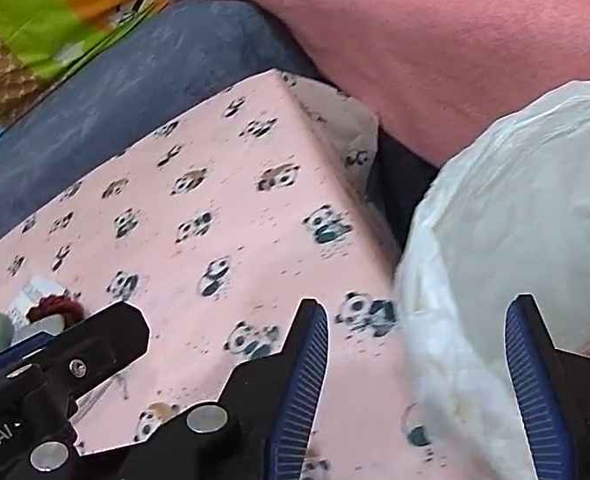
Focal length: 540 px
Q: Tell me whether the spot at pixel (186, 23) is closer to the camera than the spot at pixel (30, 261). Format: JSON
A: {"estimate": false}
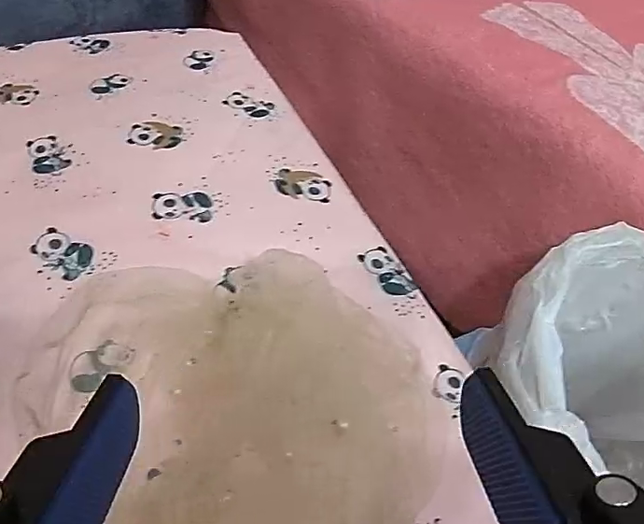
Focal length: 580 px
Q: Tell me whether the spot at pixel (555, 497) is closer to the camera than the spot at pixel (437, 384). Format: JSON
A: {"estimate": true}
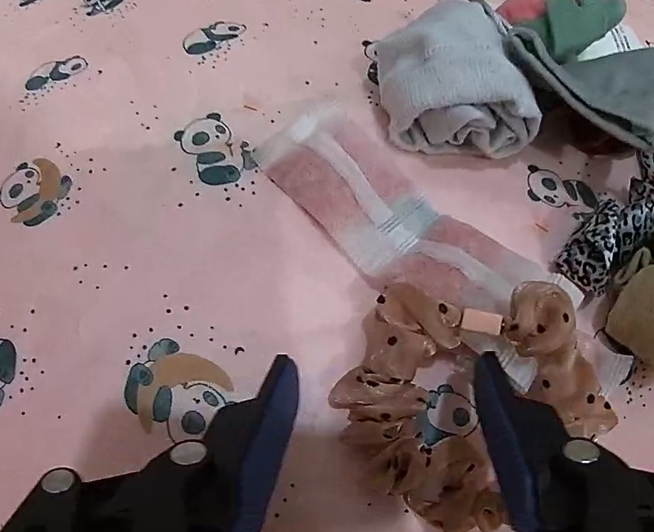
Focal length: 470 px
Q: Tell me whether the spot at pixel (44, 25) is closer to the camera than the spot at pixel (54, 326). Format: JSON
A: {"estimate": false}
